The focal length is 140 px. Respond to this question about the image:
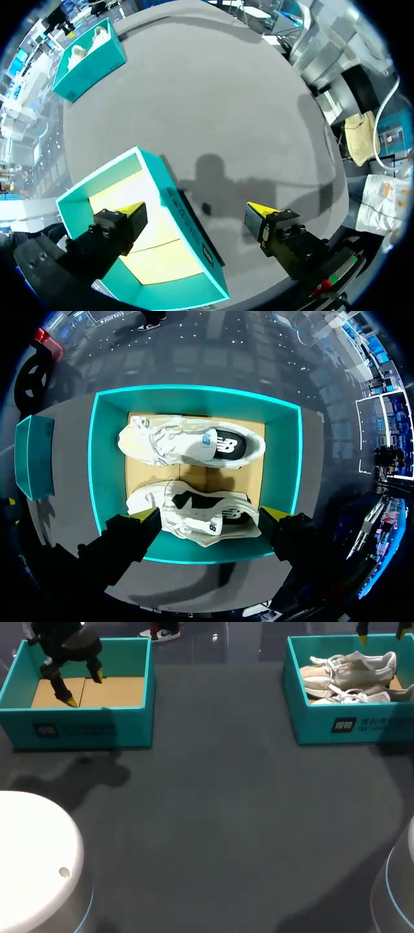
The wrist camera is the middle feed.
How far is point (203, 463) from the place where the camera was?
25.8 cm

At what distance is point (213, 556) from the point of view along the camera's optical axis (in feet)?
0.694

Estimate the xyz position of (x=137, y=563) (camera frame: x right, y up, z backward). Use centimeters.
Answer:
(-24.8, -34.8, -31.7)

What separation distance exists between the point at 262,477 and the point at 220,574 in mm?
365

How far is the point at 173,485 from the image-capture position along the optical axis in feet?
0.915

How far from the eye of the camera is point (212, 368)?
0.319 m

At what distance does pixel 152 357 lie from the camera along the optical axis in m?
0.294

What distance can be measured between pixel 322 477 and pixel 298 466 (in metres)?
0.327

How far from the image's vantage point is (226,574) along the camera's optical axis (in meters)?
0.356

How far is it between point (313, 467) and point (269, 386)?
308 millimetres

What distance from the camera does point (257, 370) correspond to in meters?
0.335

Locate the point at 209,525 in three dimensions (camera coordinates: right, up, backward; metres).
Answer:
(-0.001, -0.116, -0.227)

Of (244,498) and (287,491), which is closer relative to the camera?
(287,491)

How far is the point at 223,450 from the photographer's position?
0.859ft

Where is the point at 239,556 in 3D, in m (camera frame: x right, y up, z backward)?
(0.056, -0.183, -0.210)

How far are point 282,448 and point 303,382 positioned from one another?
1.124 feet

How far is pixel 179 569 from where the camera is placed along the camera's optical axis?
33.5 cm

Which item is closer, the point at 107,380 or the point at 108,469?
the point at 108,469

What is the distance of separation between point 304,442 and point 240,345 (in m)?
0.382

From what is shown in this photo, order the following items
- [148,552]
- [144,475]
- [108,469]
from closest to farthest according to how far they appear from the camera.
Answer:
[148,552] < [108,469] < [144,475]

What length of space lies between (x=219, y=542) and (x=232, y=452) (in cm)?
19.5

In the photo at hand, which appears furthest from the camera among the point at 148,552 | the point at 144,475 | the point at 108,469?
the point at 144,475

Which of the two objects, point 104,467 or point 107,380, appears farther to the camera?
point 107,380
